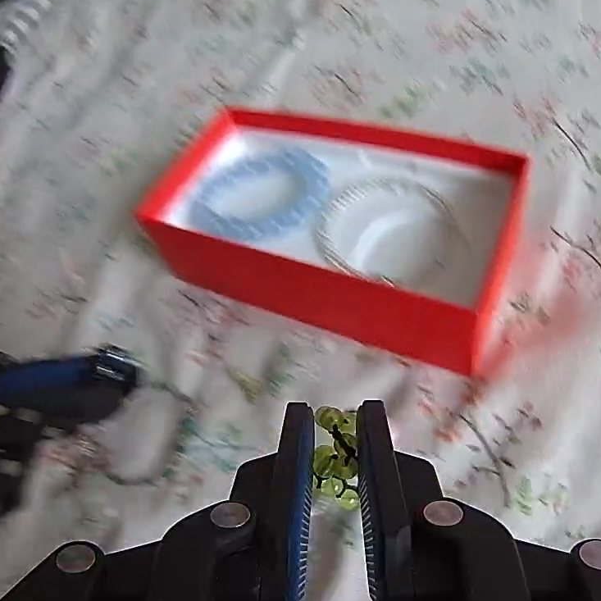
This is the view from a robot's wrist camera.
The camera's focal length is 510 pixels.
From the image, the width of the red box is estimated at eleven centimetres.
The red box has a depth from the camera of twenty-one centimetres.
